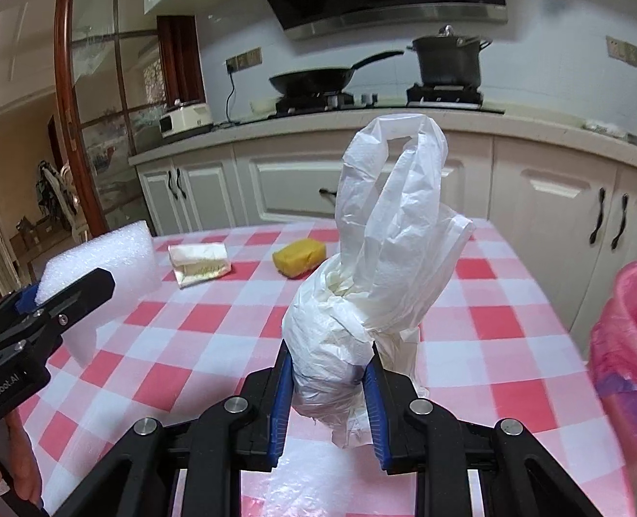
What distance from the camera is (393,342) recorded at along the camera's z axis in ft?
0.36

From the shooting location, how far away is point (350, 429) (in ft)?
0.37

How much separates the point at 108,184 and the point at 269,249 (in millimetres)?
1382

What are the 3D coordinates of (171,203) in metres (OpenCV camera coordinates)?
(-0.661, -0.253, 1.221)

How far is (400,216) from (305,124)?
68.2 cm

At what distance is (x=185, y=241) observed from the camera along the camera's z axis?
23.48 inches

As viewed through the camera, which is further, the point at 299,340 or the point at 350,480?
the point at 350,480

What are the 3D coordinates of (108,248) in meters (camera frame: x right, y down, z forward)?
(-0.129, -0.008, 0.151)

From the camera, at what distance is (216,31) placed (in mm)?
1280

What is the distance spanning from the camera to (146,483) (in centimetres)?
4.5

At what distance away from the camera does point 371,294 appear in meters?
0.10

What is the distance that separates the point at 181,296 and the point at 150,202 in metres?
1.19

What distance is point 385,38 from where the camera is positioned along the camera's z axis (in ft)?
3.10

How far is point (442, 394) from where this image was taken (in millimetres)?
216

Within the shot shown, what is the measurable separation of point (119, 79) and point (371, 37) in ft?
4.37

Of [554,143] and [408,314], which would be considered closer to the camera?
[408,314]

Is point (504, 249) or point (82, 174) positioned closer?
point (504, 249)

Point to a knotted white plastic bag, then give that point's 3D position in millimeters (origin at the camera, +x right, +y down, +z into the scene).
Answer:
(374, 267), at (18, 3, 98)

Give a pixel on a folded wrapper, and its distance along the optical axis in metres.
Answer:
[201, 258], 0.420 metres
